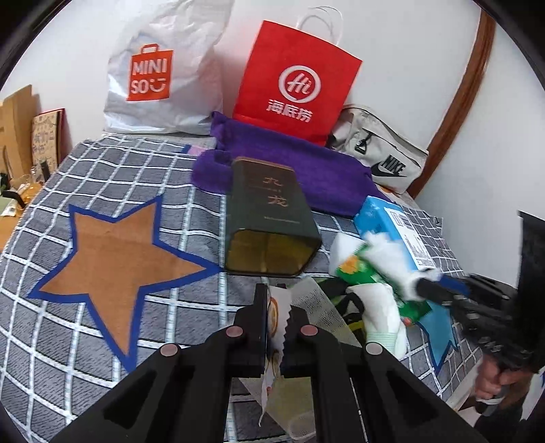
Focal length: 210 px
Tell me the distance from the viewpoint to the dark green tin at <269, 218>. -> Roughly 170 millimetres.
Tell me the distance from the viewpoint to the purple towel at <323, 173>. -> Roughly 415 millimetres.
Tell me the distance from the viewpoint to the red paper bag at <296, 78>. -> Roughly 330 millimetres.
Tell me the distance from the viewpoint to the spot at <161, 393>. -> Roughly 41 millimetres.
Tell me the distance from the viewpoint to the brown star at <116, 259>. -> Roughly 157 millimetres.
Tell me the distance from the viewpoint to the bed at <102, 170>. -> Roughly 221 millimetres.
